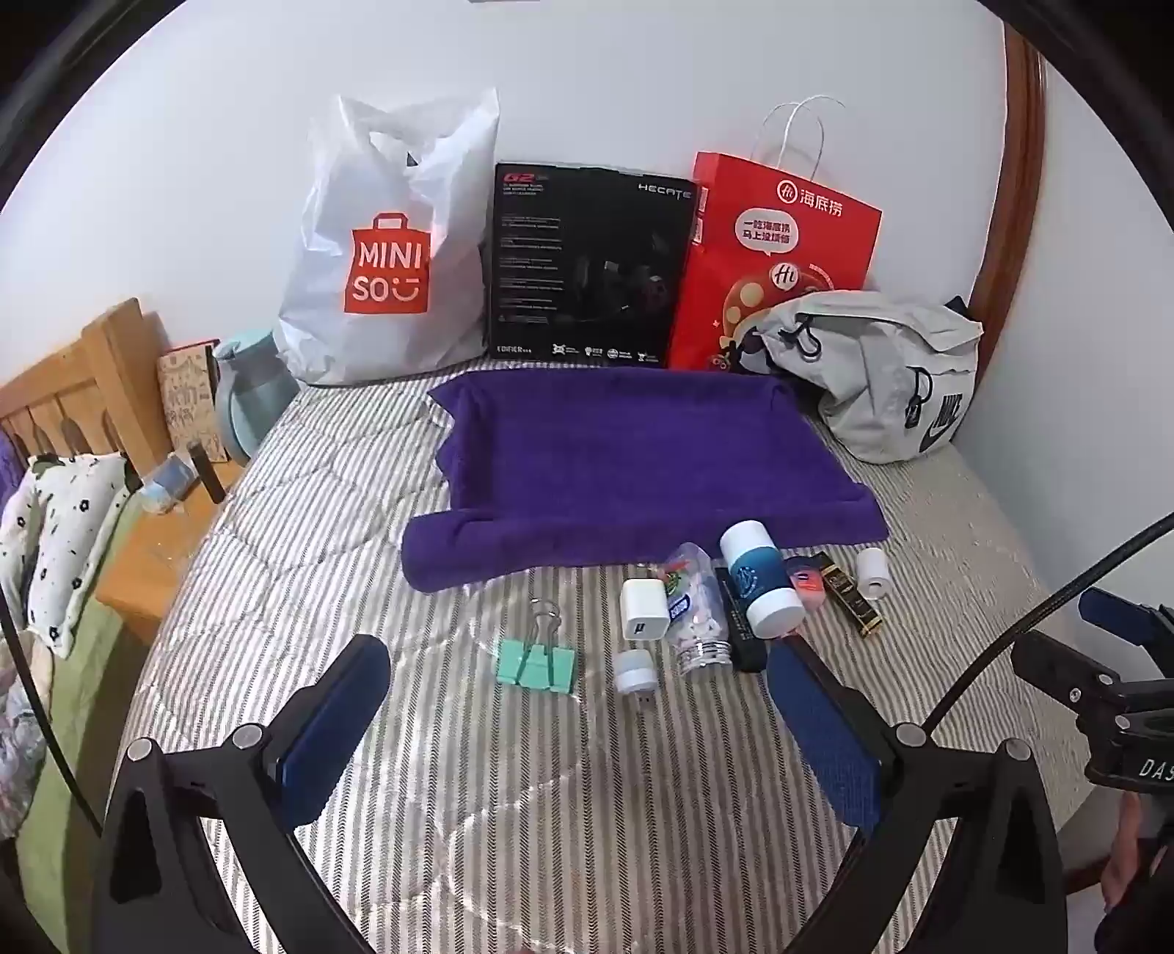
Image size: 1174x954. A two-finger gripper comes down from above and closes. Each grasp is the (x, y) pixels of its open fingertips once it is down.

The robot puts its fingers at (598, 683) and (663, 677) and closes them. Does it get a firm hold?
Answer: Yes

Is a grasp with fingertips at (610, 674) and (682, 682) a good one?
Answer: No

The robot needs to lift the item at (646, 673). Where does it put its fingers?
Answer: [[590, 636], [675, 724]]

